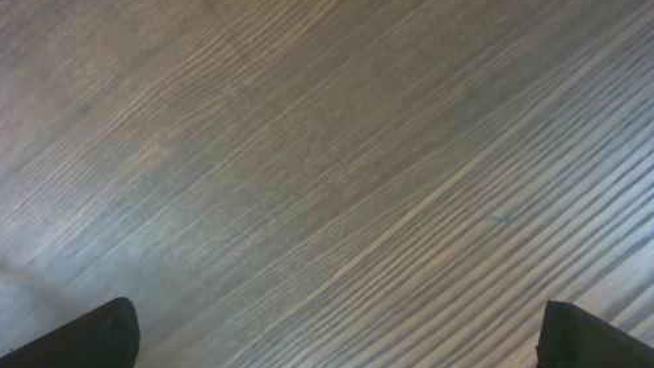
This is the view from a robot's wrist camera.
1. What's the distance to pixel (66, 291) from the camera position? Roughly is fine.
0.27m
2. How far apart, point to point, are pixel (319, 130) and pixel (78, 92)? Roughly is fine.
0.15m
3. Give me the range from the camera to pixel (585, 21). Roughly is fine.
0.23m
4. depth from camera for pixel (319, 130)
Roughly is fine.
0.25m
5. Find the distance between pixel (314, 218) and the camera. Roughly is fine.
0.25m
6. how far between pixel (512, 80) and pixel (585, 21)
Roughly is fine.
0.05m
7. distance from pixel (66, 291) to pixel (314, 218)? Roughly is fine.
0.16m
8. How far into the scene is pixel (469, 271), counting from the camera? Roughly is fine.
0.25m
